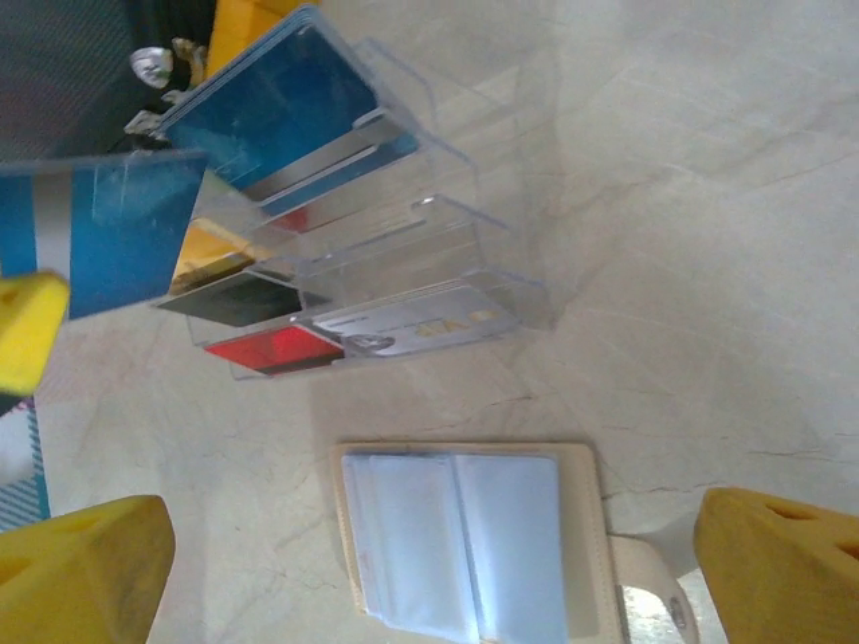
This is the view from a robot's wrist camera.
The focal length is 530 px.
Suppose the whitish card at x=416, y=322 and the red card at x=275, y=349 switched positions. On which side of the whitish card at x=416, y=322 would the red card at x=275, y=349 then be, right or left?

Right.

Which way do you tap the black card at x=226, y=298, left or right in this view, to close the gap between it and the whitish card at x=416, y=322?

Right.

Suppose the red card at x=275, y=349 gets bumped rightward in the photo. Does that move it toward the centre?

Yes.

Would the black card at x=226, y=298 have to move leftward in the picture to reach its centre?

No.

